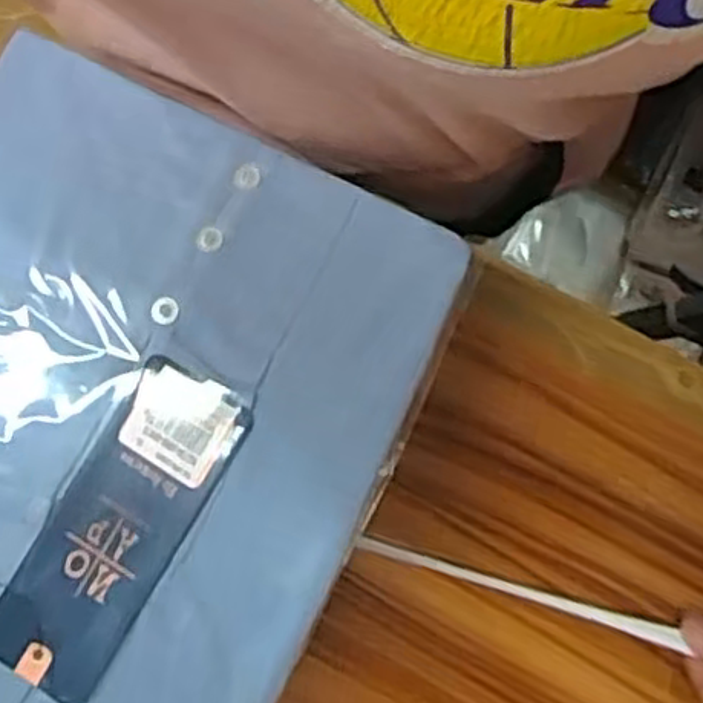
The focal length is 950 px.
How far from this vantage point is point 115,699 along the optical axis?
35.7cm

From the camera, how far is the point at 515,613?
47.9 cm

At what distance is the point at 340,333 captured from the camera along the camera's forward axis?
37.1cm

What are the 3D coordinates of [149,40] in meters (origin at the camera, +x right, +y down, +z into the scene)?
(-0.071, -0.109, 0.313)

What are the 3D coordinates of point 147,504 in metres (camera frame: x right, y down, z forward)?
(-0.076, 0.054, 0.356)

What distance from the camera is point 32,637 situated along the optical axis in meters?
0.35

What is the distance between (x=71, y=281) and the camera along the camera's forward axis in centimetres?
35.3

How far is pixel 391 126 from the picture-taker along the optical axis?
13.60 inches

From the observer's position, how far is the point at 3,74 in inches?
14.14

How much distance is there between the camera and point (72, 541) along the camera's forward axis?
351mm

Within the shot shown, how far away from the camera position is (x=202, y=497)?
35.8cm

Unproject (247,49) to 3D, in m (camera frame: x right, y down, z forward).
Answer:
(-0.033, -0.096, 0.288)
